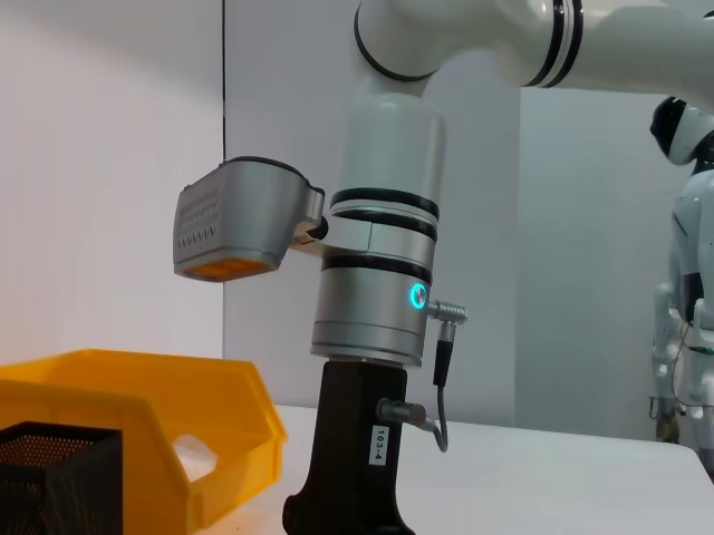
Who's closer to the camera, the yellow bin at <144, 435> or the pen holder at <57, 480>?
The pen holder.
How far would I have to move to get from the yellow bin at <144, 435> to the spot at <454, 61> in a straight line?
Around 621 mm.
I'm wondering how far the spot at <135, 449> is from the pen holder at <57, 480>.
Around 105 mm.
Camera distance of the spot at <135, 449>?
Around 464 mm.
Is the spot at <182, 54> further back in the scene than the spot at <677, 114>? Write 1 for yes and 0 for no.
0
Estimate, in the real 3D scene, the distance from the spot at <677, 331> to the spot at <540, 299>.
Around 645 mm.
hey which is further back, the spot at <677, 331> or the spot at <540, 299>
The spot at <540, 299>.
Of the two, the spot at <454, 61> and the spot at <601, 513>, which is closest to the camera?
The spot at <601, 513>.
